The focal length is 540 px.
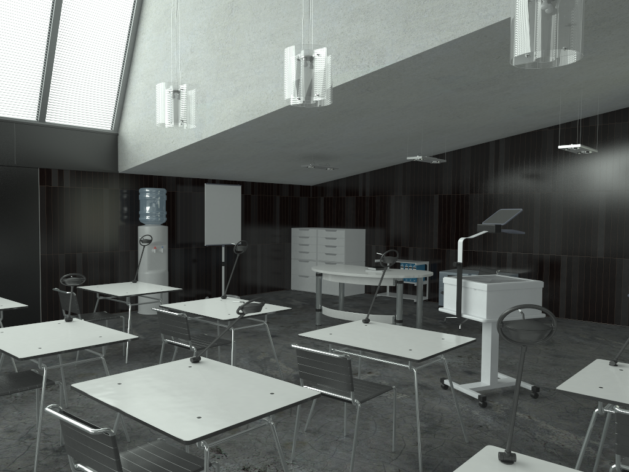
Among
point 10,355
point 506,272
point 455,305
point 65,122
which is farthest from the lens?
point 506,272

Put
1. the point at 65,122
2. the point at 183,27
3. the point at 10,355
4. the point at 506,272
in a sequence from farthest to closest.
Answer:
1. the point at 506,272
2. the point at 65,122
3. the point at 183,27
4. the point at 10,355

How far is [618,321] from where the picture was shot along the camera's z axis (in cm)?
712

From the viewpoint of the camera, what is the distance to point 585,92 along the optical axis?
6.09 m

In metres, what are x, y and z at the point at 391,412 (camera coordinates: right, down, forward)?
(0.56, 1.28, 3.97)

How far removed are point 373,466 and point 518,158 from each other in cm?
601

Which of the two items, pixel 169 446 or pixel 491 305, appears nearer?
pixel 169 446

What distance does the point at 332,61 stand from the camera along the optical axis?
396cm

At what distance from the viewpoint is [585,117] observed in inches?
287

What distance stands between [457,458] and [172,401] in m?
1.86

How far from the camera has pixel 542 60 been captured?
9.60 ft

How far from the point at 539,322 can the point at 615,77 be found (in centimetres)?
525

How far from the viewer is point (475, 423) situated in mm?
3772

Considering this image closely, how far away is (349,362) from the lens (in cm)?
288

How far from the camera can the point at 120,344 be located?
19.4 feet

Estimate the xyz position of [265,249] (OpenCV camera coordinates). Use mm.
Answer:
(-878, 237, 9794)

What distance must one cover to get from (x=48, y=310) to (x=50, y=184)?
162 centimetres

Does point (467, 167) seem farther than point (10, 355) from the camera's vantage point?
Yes

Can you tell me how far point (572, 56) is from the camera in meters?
2.93

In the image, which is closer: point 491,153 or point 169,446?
point 169,446

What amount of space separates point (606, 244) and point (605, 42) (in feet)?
11.1

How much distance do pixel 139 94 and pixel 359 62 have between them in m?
3.68

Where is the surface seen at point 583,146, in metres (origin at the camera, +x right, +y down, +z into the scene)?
(2.68, -0.89, 5.44)
